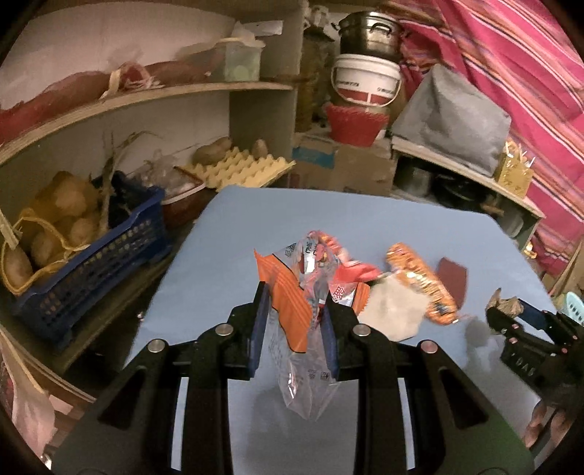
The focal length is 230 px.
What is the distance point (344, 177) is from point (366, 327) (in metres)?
0.699

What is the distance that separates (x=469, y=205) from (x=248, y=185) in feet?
2.866

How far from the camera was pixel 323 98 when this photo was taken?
0.903 m

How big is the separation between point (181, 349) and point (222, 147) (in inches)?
28.52

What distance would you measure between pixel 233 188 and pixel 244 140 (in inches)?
16.80

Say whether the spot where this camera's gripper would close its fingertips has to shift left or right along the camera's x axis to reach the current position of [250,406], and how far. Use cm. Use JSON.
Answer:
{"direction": "left", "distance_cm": 3.5}

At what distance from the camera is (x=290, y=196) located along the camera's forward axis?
0.426m

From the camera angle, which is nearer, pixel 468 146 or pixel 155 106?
pixel 155 106

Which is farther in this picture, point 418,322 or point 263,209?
point 263,209

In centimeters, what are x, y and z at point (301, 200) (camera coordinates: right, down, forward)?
(1.7, -5.9, 41.7)

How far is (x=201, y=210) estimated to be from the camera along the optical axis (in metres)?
0.489

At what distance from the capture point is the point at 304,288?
0.103 meters

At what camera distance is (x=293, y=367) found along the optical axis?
0.113 m

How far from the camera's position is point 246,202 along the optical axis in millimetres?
408

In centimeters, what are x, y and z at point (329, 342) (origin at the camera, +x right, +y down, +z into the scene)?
(1.4, 4.1, 7.6)

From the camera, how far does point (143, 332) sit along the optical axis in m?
0.188

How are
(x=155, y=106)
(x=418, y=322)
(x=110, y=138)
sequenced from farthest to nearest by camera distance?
(x=155, y=106)
(x=110, y=138)
(x=418, y=322)

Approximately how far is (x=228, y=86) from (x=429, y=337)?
527mm

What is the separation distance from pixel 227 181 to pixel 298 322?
1.786ft

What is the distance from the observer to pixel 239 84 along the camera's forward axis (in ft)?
1.296

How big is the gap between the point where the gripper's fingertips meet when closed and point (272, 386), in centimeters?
11.0

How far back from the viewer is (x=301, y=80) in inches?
23.13

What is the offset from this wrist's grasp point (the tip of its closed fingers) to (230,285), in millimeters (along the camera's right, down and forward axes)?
(-73, 28, 126)

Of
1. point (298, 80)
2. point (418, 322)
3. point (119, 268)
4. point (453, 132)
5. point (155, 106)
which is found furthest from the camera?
point (453, 132)

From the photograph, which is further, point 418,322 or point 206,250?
point 206,250

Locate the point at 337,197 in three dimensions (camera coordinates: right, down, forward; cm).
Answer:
(8.8, -6.9, 43.2)

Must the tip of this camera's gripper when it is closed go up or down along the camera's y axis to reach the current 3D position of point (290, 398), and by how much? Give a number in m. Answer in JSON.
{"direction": "down", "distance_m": 0.060}
